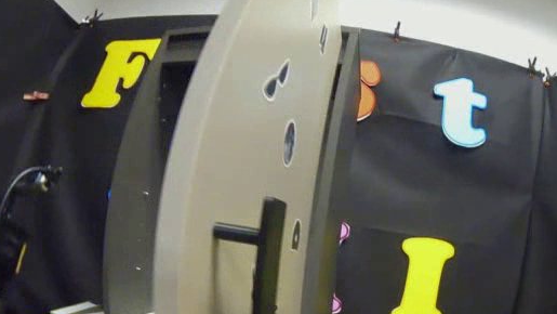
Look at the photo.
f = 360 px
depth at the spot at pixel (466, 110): 103.5 centimetres
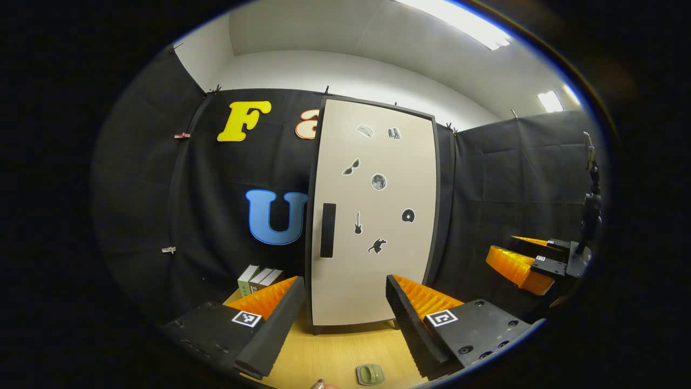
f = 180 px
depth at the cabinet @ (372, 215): 46.9 centimetres
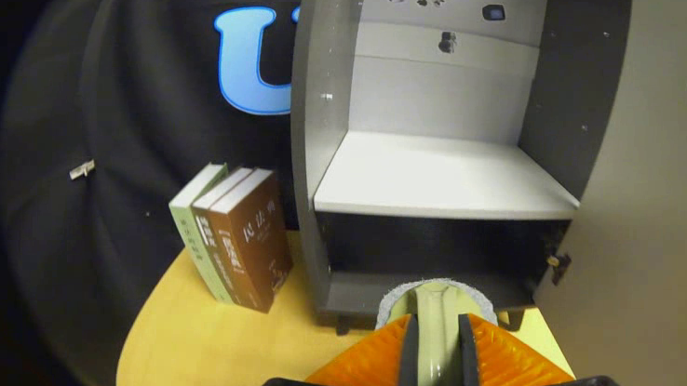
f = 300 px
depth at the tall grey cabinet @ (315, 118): 31.8 centimetres
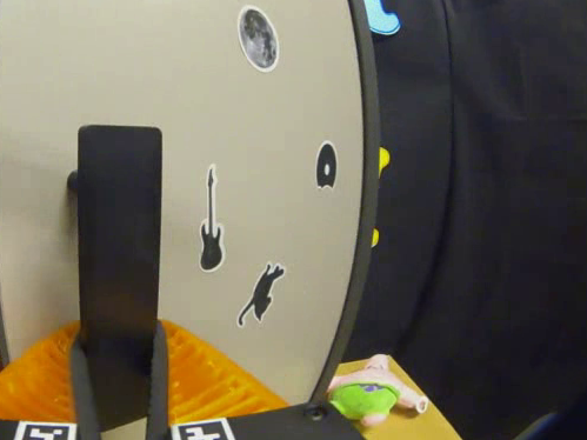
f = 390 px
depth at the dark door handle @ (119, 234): 12.1 centimetres
